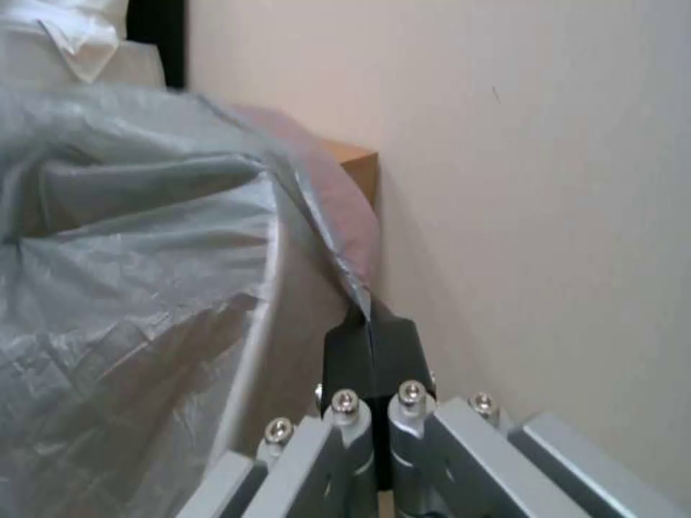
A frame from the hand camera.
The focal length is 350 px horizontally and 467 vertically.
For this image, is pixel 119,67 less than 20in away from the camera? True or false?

false

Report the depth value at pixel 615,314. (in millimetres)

approximately 535mm

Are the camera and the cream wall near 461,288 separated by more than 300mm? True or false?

true

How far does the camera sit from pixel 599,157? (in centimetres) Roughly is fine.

approximately 50cm

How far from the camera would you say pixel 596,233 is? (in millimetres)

approximately 525mm

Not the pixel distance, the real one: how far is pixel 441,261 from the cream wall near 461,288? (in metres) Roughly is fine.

approximately 0.05m

